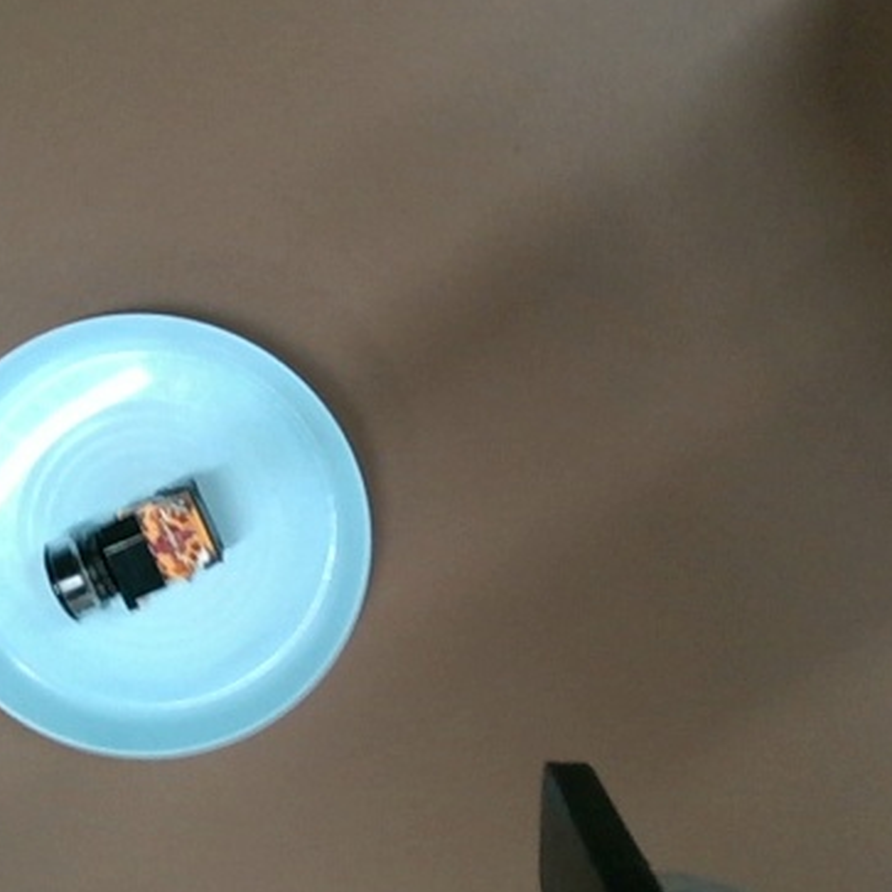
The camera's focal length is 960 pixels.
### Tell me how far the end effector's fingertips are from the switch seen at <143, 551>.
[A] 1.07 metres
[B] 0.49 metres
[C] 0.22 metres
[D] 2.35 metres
[C]

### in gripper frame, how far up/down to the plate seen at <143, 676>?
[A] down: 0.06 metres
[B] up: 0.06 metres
[A]

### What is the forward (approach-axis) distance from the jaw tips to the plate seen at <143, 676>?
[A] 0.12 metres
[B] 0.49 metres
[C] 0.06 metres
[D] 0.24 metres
[D]

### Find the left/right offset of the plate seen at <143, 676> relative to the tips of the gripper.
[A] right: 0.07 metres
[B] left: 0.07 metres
[B]

